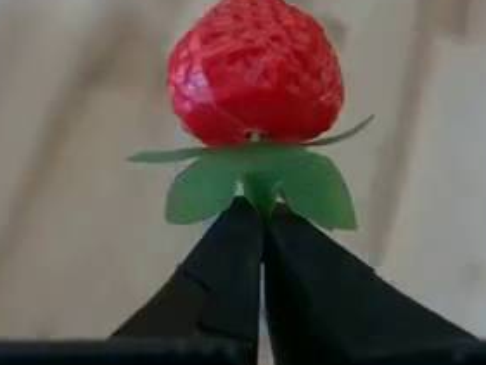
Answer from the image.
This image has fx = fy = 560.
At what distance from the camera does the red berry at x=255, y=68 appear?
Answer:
roughly 9.3 cm
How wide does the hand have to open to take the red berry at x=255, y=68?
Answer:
roughly 3.0 cm
